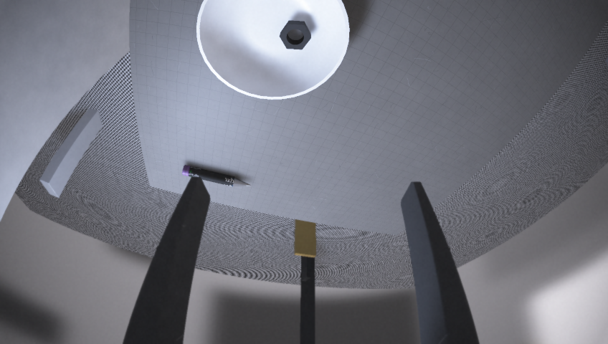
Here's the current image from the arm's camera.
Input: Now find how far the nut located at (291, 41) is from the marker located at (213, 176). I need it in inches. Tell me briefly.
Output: Somewhere around 10 inches.
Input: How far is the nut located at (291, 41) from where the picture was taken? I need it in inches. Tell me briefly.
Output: Approximately 8 inches.
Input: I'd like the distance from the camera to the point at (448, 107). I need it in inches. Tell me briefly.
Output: Estimated at 11 inches.
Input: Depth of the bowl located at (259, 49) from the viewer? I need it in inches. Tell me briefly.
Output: Roughly 9 inches from the viewpoint.
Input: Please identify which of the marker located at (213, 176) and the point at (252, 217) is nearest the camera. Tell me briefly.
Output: The marker located at (213, 176) is the nearer one.
